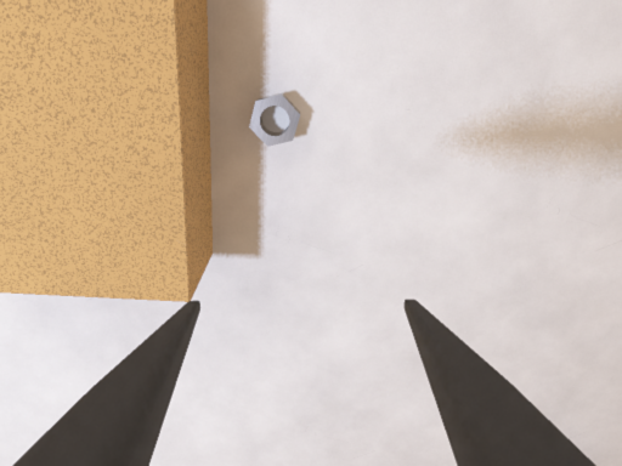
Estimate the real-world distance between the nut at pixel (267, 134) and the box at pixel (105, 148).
approx. 10.7 cm
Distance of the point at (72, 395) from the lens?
approx. 40.4 cm
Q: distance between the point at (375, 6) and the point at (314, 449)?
approx. 41.2 cm
